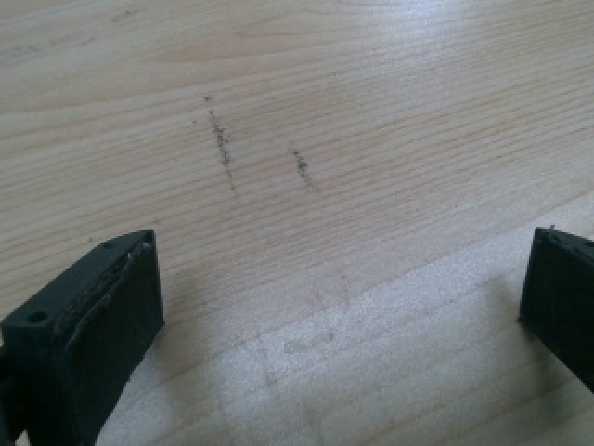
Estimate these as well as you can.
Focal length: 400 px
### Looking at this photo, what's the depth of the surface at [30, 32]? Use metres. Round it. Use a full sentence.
The distance between the lens and the surface at [30, 32] is 0.16 m.

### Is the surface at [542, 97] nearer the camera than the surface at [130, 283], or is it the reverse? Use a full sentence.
In this photo, of the surface at [542, 97] and the surface at [130, 283], the one closer to the camera is the surface at [130, 283].

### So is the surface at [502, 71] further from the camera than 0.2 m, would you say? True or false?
false

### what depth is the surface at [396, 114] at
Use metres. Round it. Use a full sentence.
The estimated depth of the surface at [396, 114] from the camera is 0.13 m.

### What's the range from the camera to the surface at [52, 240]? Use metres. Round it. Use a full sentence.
The surface at [52, 240] is at a depth of 0.12 m.

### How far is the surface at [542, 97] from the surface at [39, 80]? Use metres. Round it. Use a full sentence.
The surface at [542, 97] and the surface at [39, 80] are 0.17 m apart.

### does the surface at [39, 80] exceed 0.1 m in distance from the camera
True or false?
true

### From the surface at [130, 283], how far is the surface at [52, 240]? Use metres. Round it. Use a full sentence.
Going straight from the surface at [130, 283] to the surface at [52, 240] covers 0.06 m.

